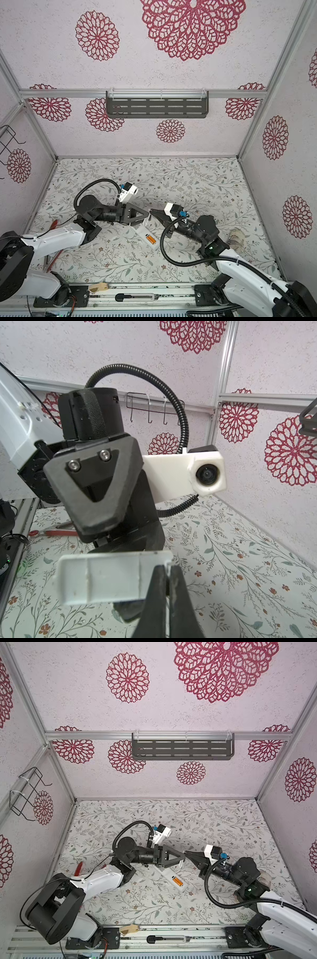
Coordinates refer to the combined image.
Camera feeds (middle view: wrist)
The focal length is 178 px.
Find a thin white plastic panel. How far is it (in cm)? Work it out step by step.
Pixel: (102, 578)
Endpoints: (112, 552), (116, 602)
Size in pixels = √((116 − 112)² + (602 − 552)²) = 50 px
Actual size ≈ 2.8 cm
Depth = focal length × actual size / size in pixels = 178 × 2.8 / 50 = 10.0 cm
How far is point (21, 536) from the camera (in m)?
0.46
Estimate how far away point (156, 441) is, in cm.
78.5
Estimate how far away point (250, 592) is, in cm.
40.5
